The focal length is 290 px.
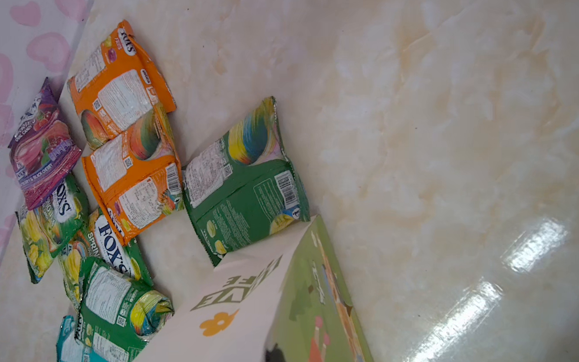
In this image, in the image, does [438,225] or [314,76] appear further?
[314,76]

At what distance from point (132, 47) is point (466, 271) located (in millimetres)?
458

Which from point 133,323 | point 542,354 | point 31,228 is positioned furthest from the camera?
point 31,228

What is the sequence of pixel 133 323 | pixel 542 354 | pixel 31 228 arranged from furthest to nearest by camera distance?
pixel 31 228, pixel 133 323, pixel 542 354

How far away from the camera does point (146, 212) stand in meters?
0.361

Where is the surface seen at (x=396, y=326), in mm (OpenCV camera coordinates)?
(108, 140, 302)

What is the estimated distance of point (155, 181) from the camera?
1.166ft

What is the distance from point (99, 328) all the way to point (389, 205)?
41.4 cm

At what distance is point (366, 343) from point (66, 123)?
20.79 inches

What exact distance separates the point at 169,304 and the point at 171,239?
0.268 feet

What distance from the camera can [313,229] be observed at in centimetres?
28.0

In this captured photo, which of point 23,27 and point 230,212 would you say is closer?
point 230,212

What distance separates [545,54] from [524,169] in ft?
0.286

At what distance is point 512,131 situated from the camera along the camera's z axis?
27.3 centimetres

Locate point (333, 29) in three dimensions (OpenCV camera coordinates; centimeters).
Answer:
(4.3, -14.5, 31.7)

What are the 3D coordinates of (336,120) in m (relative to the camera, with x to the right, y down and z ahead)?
(0.047, -0.058, 0.318)

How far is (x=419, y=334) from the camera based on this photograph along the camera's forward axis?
0.972 feet

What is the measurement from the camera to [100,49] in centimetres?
37.6

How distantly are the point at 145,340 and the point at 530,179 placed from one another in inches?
17.91

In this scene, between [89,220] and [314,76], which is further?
[89,220]

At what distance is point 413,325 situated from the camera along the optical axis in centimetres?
29.8

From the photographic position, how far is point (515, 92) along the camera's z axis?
0.894ft

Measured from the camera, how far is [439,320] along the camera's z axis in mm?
291
